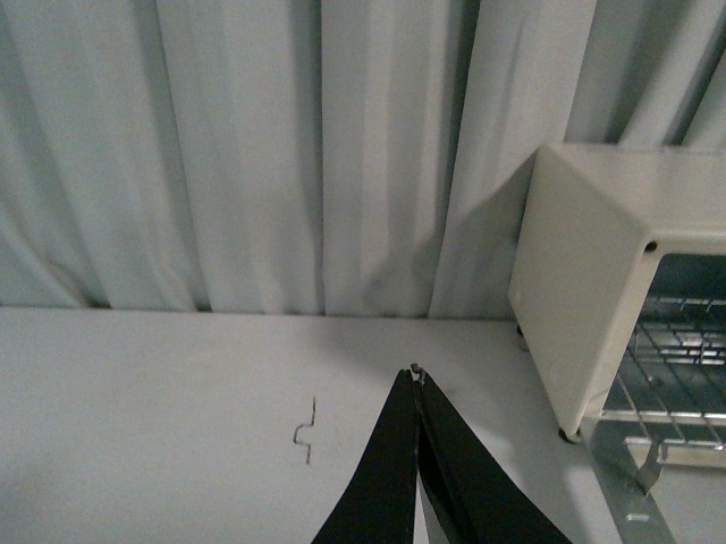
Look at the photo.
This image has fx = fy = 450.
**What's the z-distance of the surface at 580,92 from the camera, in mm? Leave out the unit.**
412

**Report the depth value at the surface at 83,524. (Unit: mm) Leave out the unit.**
318

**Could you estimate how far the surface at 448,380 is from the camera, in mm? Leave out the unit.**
446

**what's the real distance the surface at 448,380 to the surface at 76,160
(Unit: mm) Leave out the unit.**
416

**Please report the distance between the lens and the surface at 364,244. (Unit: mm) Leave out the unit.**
482

